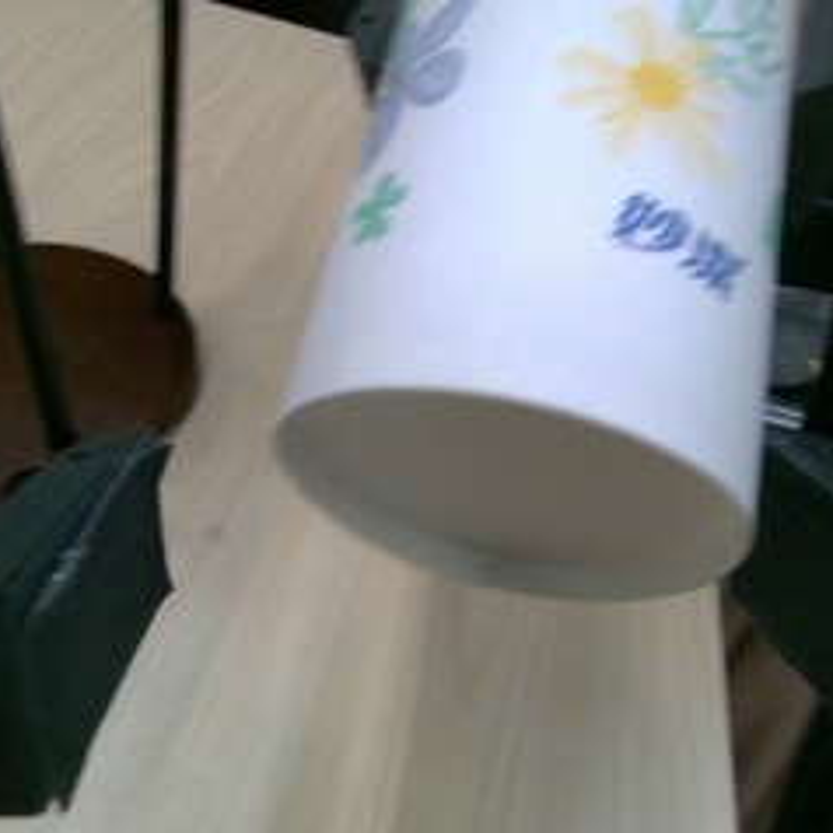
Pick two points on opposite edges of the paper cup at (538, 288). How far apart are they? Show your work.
True size: about 4.8 cm
Opposite edges: (326, 271), (772, 307)
Size in the image = sqrt((772 - 326)^2 + (307 - 271)^2) = 447 px
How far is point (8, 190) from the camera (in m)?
0.16
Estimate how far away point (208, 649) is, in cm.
19.3
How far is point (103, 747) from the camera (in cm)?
17.2
